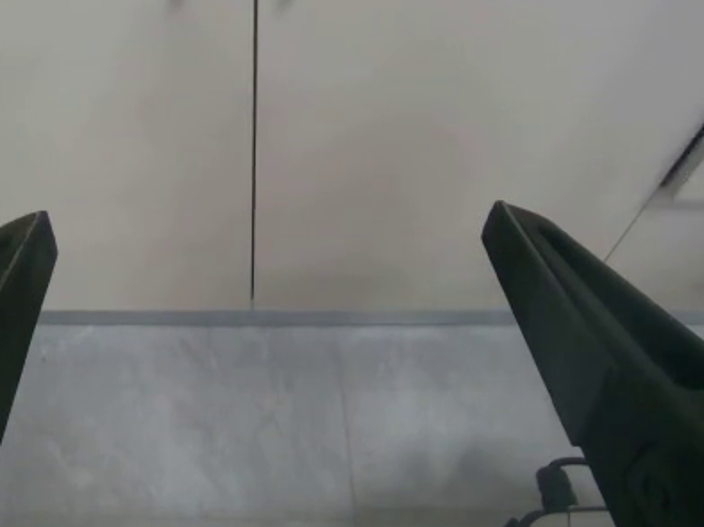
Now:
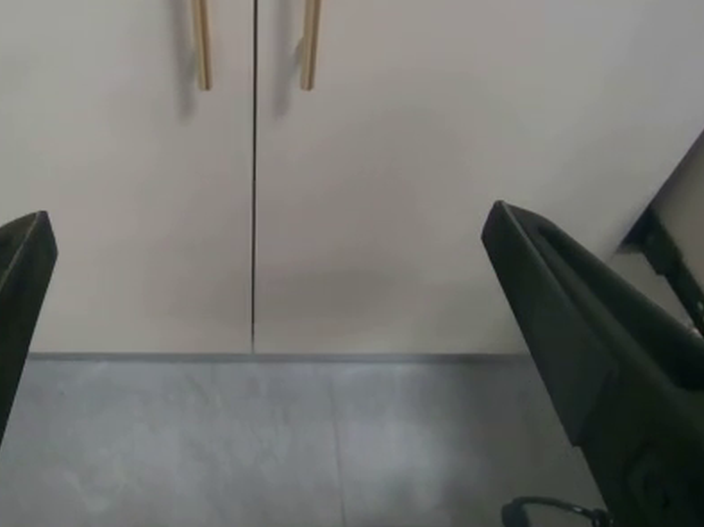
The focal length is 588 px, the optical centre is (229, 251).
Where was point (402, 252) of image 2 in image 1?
[420, 187]
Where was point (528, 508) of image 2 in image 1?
[567, 470]
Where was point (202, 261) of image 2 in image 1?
[195, 198]
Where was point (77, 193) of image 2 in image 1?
[51, 110]
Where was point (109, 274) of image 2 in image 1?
[91, 214]
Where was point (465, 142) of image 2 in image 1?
[496, 43]
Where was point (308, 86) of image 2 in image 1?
out of view
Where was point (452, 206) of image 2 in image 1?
[478, 127]
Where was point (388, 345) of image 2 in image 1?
[401, 302]
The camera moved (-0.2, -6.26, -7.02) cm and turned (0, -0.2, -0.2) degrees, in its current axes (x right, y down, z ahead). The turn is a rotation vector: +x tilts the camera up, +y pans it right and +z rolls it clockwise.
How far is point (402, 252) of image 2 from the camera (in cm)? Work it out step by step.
In image 1: (420, 187)
Lens distortion: small
With the camera's turn undone = (420, 187) rotated by (0, 0.2, 0.2) degrees = (422, 188)
Disparity in y = 188 - 252 = -64 px
Pixels from centre = 188 - 251 = -63 px
Depth = (focal length × move down - pixels from centre × move ahead) / disparity = (588 × (-6.26) - (-63) × (-7.02)) / (-64) = (-3680.88 - 442.26) / (-64) = -4123.14 / (-64) = 64.4 cm
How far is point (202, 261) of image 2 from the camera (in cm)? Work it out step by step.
In image 1: (195, 198)
Lens distortion: small
With the camera's turn undone = (195, 198) rotated by (0, 0.2, 0.2) degrees = (197, 198)
Disparity in y = 198 - 261 = -63 px
Pixels from centre = 198 - 251 = -53 px
Depth = (focal length × move down - pixels from centre × move ahead) / disparity = (588 × (-6.26) - (-53) × (-7.02)) / (-63) = (-3680.88 - 372.06) / (-63) = -4052.94 / (-63) = 64.3 cm
